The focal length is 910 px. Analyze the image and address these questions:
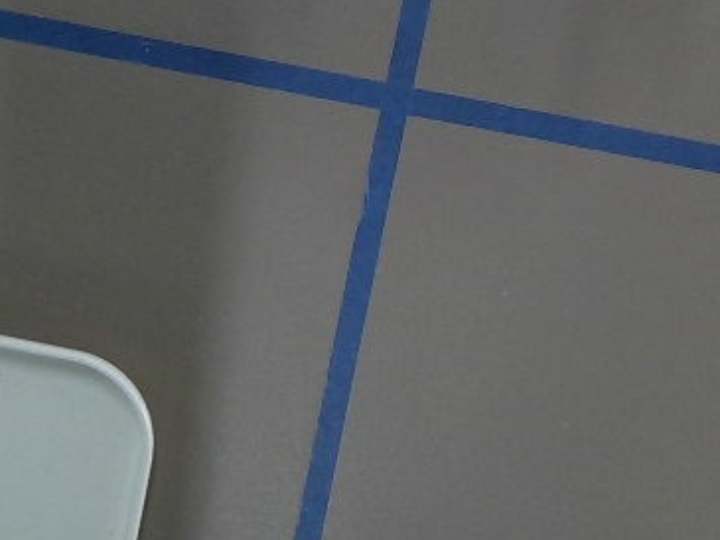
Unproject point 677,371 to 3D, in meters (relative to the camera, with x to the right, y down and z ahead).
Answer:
(0.118, 0.037, 0.348)

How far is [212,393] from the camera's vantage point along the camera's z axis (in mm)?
345

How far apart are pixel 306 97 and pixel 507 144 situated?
7.5 centimetres

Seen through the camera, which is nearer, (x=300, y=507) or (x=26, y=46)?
(x=26, y=46)

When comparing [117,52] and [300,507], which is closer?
[117,52]

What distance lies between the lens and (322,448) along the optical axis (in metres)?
0.350

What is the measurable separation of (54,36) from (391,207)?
13.8 centimetres

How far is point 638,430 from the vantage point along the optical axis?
352 mm

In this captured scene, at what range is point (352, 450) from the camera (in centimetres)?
35.1

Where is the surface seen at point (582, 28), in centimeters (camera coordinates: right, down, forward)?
(8.0, -8.7, 32.6)

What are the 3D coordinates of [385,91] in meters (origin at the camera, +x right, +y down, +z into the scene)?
(0.009, -0.065, 0.328)

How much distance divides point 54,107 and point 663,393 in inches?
9.83

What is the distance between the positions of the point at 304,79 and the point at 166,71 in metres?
0.050

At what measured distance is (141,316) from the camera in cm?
34.0

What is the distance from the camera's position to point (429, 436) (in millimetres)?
351

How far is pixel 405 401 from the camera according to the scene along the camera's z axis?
13.70 inches

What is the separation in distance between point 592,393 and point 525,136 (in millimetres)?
99

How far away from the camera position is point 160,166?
1.085 ft

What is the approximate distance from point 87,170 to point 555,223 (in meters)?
0.173

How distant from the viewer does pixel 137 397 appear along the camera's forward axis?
336 mm
